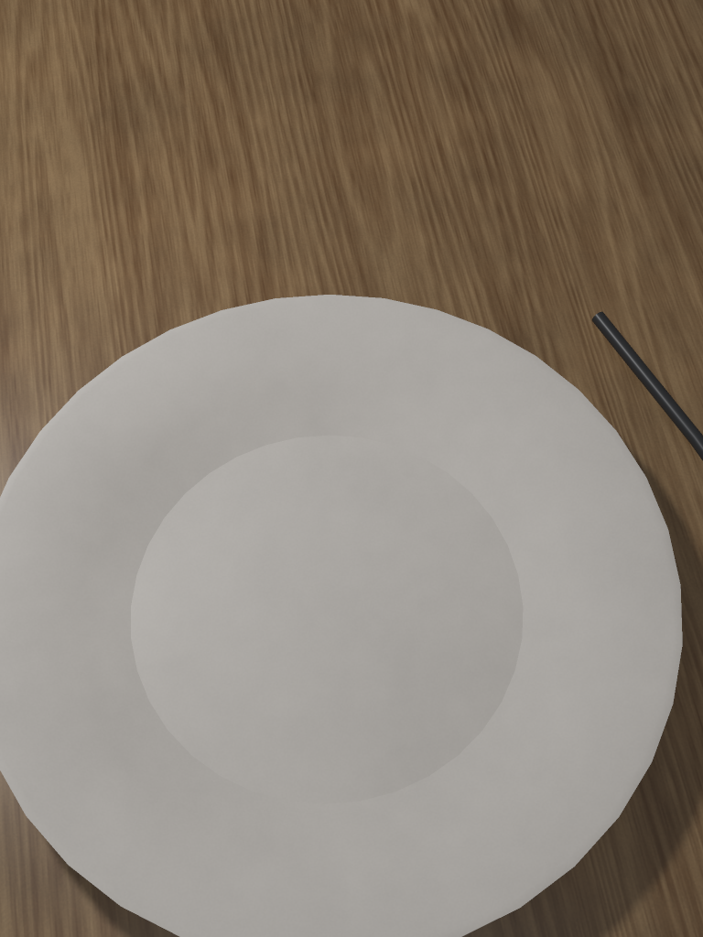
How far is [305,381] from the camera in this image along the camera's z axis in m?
0.482

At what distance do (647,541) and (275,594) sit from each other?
13.2cm

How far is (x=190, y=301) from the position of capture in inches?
20.20

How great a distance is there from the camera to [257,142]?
552 millimetres

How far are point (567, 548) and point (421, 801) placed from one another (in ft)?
0.340

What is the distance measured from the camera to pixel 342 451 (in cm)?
47.5

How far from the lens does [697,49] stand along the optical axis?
575mm

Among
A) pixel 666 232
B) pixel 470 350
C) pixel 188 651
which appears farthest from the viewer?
pixel 666 232

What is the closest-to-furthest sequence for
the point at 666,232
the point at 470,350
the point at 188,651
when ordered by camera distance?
the point at 188,651 < the point at 470,350 < the point at 666,232

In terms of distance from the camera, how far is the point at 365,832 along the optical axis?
406 millimetres

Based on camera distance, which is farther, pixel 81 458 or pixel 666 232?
pixel 666 232

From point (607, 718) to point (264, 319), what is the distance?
195mm

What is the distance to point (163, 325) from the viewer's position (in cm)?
50.8

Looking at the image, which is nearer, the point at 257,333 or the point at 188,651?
the point at 188,651

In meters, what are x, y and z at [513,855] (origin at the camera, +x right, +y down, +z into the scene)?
(0.051, 0.120, 0.392)

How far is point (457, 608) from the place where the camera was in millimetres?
446

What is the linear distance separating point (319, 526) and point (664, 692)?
13.5cm

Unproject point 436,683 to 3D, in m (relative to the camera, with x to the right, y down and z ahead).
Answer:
(0.029, 0.074, 0.433)

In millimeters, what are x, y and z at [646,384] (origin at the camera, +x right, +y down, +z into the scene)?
(114, -32, 488)

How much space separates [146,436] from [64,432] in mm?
30

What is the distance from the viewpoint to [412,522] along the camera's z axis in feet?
1.514

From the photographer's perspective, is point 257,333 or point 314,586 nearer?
point 314,586

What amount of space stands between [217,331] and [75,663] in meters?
0.136
